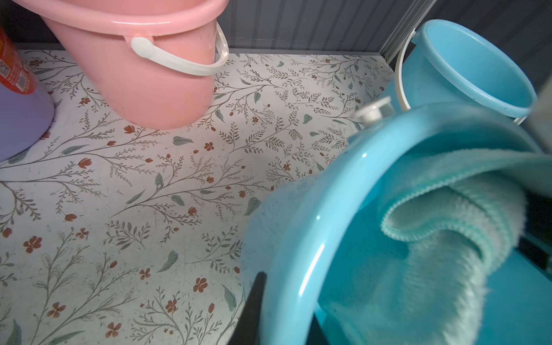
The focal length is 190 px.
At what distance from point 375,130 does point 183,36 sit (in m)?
0.219

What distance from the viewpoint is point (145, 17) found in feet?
0.566

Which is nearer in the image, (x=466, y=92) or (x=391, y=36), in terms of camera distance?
(x=466, y=92)

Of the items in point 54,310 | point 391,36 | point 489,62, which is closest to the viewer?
point 54,310

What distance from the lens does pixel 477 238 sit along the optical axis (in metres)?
0.078

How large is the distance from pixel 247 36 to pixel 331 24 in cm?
23.8

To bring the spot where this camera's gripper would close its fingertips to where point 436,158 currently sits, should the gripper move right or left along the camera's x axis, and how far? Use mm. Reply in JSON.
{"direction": "right", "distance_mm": 69}

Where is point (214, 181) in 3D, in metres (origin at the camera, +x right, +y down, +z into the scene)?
(-0.099, 0.013, 0.313)

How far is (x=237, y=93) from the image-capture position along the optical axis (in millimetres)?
409

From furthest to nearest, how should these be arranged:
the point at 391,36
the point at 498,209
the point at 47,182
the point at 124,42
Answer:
the point at 391,36 > the point at 47,182 > the point at 124,42 > the point at 498,209

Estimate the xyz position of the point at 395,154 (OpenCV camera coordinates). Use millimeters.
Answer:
(44, -6, 72)

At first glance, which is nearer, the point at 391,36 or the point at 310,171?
the point at 310,171

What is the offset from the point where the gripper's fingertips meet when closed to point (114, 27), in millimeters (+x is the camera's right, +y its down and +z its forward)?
(-138, -167, 70)

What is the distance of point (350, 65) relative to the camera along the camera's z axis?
56.3 centimetres

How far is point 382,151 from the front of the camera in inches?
2.75

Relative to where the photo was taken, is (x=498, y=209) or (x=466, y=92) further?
(x=466, y=92)

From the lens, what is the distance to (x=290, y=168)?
0.360 meters

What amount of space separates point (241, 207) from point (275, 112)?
208 millimetres

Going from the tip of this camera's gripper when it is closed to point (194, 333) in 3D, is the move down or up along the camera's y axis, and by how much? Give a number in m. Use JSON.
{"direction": "down", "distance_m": 0.127}

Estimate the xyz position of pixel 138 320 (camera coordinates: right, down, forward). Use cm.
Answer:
(-15.7, 15.8, 22.0)

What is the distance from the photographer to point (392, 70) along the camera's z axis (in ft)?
2.006

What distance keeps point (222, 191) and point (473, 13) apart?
2.359 ft

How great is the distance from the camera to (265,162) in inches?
13.88

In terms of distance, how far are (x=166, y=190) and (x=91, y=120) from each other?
0.166 m

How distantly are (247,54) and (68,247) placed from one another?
46.6 cm

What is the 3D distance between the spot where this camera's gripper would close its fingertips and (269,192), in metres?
0.234

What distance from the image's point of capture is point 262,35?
500mm
